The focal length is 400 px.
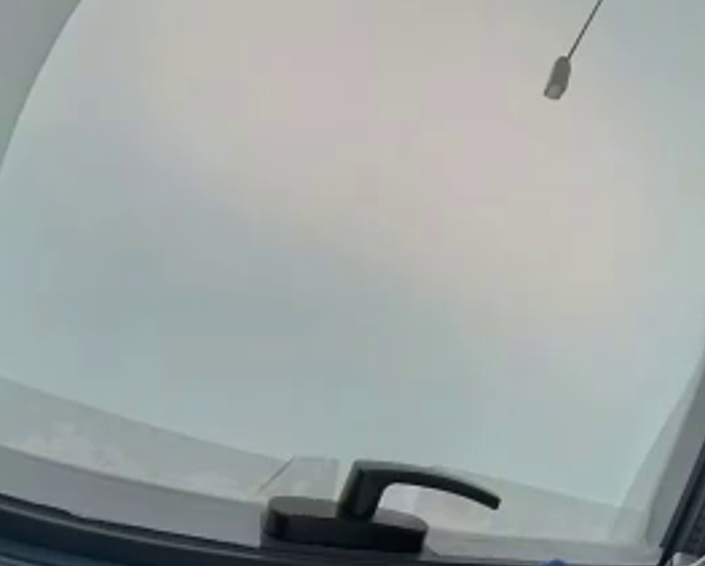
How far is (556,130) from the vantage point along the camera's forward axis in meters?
0.324

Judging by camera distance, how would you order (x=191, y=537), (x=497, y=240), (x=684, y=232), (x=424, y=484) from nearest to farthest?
1. (x=191, y=537)
2. (x=424, y=484)
3. (x=497, y=240)
4. (x=684, y=232)

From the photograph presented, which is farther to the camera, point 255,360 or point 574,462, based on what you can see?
point 574,462

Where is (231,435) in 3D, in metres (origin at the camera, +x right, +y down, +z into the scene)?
(-0.087, 0.097, 0.284)

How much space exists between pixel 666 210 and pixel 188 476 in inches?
18.85

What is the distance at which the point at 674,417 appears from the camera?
0.343 m

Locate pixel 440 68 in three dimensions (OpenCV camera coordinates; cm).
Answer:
(5.3, -16.1, 30.9)

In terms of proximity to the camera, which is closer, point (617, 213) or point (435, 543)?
point (435, 543)

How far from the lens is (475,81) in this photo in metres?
0.313

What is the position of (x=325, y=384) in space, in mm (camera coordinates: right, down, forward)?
(-21, 69, 295)

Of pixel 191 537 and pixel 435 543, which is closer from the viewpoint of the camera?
pixel 191 537

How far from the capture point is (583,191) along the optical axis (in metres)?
0.328

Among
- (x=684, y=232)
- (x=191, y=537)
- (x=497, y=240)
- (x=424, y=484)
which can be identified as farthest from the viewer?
(x=684, y=232)

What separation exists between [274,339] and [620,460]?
360mm

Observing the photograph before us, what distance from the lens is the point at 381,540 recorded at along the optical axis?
0.258m

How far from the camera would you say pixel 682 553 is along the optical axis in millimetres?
279

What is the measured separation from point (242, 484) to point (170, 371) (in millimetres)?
90

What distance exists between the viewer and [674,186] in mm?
346

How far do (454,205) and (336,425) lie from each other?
0.596ft

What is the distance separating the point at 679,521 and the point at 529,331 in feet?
1.029

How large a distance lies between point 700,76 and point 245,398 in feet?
1.808

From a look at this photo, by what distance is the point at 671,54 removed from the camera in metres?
0.348

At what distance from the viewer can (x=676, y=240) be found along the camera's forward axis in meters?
0.347
